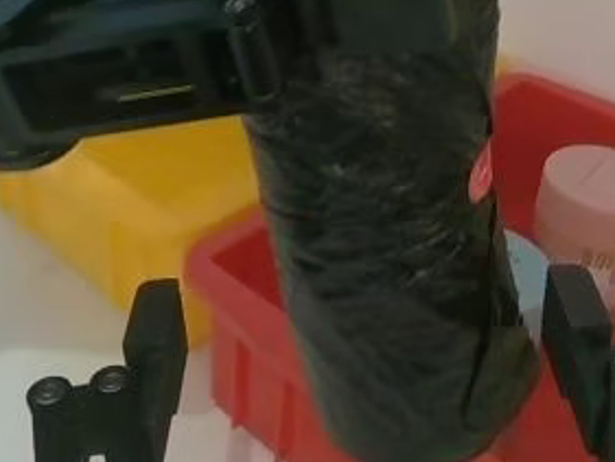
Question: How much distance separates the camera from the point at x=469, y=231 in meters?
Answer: 0.155

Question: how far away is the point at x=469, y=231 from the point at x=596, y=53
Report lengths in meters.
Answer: 0.311

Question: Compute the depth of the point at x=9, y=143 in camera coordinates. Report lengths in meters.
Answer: 0.130

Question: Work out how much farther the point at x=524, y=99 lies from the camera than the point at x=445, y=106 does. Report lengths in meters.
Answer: 0.305

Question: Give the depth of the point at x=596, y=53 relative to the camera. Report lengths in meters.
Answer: 0.428

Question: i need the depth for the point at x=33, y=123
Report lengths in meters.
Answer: 0.128

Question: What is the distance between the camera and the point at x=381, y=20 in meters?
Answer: 0.121

